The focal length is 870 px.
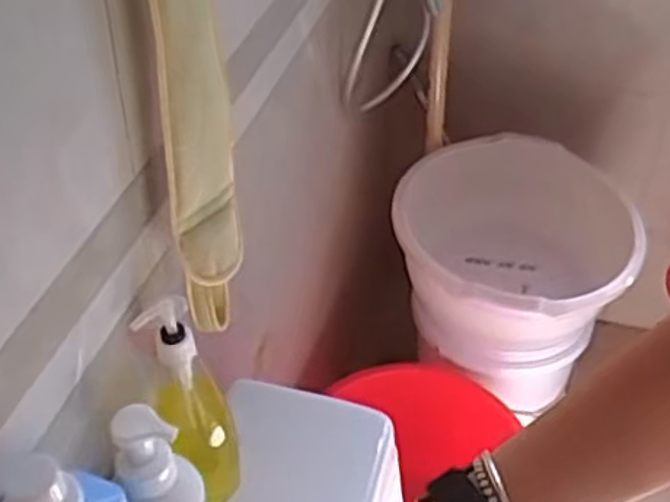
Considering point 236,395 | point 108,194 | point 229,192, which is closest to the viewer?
point 108,194

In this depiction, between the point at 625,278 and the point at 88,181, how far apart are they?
0.920 metres

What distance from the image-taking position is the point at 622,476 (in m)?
0.417

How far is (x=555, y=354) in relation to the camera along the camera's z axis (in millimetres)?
1418

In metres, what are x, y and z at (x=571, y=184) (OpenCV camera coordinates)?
(0.433, -0.123, 1.558)

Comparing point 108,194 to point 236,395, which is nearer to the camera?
point 108,194

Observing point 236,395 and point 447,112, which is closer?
point 236,395

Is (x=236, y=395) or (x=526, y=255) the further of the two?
(x=526, y=255)

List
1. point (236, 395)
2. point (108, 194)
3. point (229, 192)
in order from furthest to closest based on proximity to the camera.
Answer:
point (236, 395) > point (229, 192) > point (108, 194)

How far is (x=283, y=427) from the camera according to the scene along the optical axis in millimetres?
969

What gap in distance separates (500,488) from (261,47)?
2.327ft

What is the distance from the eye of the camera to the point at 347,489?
1002 mm

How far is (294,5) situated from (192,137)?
391mm

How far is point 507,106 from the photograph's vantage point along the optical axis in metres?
1.543

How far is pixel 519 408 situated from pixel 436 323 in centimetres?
21.8

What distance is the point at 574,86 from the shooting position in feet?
5.046

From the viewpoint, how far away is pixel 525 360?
141.1cm

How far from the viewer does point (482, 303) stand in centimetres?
124.7

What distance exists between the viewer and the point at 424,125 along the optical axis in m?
1.604

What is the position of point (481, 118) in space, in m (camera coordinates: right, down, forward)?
(0.266, -0.240, 1.544)

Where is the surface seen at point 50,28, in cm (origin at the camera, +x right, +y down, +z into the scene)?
(-17.0, -13.4, 52.9)

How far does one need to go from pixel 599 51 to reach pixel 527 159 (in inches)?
9.02

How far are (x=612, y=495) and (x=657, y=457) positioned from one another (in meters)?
0.029
